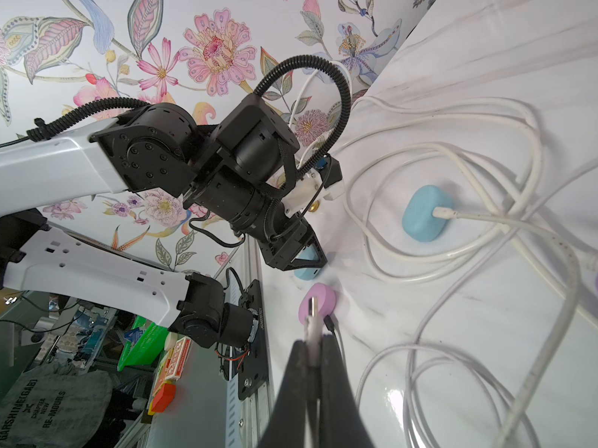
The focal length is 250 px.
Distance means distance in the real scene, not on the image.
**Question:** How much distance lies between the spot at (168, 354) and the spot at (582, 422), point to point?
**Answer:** 87.2 cm

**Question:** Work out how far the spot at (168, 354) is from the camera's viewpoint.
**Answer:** 76.9 cm

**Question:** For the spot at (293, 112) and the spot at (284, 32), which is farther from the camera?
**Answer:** The spot at (293, 112)

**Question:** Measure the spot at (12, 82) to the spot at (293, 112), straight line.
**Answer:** 55.4 cm

